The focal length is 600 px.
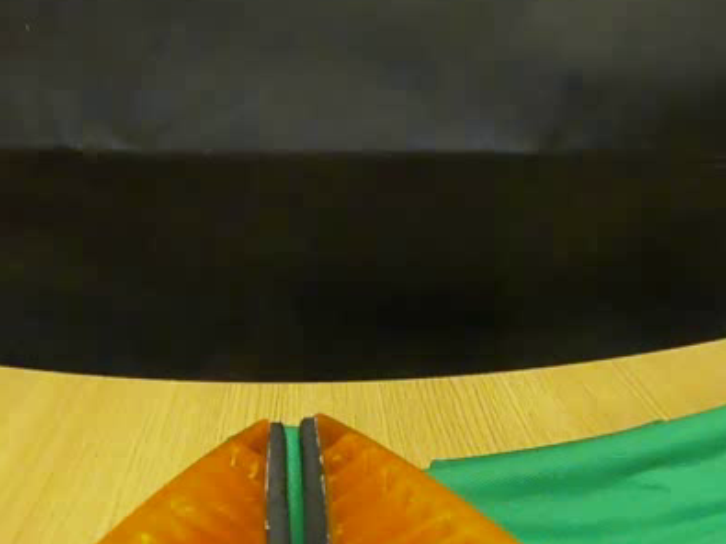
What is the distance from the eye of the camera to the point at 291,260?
0.393 m

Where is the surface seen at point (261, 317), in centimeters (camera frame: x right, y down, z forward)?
(-7.0, 3.7, 41.1)

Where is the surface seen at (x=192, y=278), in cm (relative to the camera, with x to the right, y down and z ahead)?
(-11.6, 0.8, 39.5)

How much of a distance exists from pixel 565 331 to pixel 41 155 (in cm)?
40.4

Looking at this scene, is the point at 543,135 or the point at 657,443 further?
the point at 543,135

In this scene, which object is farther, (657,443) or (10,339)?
(10,339)

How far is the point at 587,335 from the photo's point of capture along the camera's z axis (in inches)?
17.14

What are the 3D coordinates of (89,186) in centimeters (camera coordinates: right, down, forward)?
(-18.3, -5.9, 35.9)

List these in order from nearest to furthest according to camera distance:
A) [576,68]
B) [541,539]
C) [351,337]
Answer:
[541,539], [576,68], [351,337]

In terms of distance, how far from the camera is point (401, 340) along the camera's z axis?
0.428 meters

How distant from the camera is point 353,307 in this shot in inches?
16.27

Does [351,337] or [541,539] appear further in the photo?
[351,337]

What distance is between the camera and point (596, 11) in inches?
12.91

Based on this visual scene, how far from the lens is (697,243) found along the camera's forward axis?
1.317 feet

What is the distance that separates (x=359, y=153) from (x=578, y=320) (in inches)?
8.69

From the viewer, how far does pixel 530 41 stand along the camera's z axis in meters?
0.338

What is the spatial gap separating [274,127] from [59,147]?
0.148 metres

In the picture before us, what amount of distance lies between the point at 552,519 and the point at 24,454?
0.292 m

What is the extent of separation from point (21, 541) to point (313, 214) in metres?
0.286

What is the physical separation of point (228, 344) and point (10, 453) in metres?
0.179

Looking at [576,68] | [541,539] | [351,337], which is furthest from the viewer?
[351,337]

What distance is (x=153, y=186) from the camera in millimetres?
363

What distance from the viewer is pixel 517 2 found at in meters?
0.330
